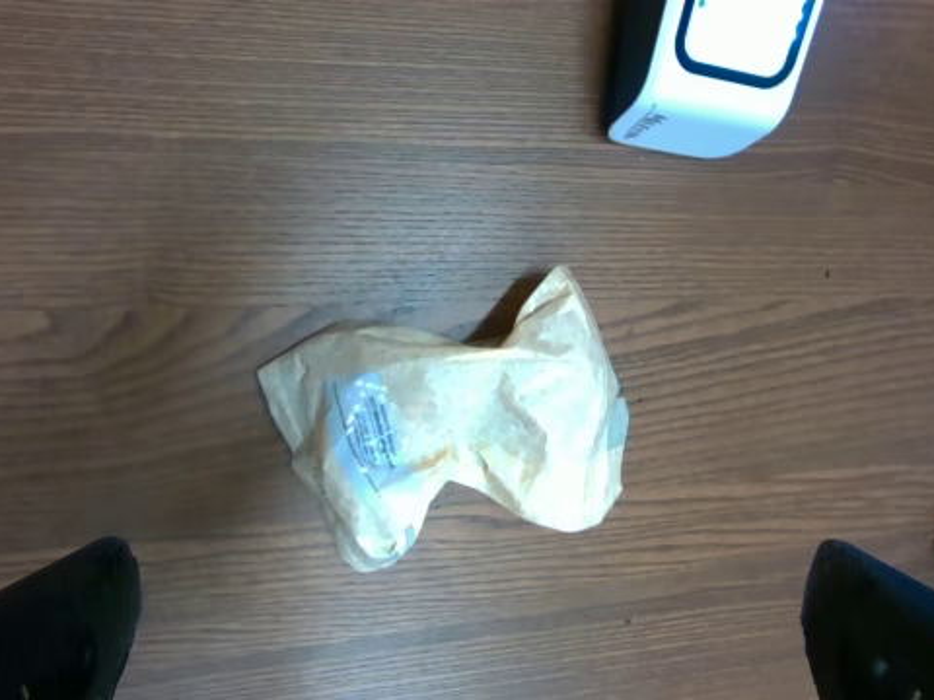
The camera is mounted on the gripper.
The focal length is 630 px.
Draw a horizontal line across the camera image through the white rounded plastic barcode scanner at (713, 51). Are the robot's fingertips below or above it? Below
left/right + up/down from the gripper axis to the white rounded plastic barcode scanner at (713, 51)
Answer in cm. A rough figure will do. Right: 13 cm, then up: 7 cm
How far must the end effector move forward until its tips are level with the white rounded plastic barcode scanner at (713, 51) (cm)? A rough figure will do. Around 29 cm
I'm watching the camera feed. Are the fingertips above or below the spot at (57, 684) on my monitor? Above
